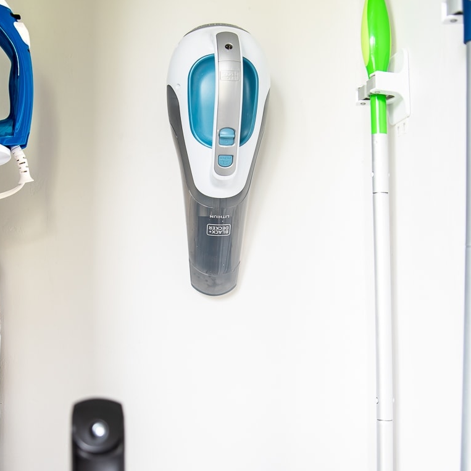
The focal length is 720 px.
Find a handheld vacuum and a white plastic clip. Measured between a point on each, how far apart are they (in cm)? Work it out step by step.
Handheld vacuum: at (216, 144), depth: about 104.4 cm
White plastic clip: at (390, 87), depth: about 105.0 cm
Difference in the image plane: about 26.9 cm
Depth difference = 105.0 - 104.4 = 0.6 cm
Distance = sqrt(difference in the image plane^2 + depth difference^2) = sqrt(26.9^2 + 0.6^2) = 26.9 cm
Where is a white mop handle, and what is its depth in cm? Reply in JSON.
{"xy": [384, 441], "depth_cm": 107.6}
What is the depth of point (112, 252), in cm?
119.4
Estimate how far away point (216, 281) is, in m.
1.168
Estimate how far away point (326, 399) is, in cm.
121.7
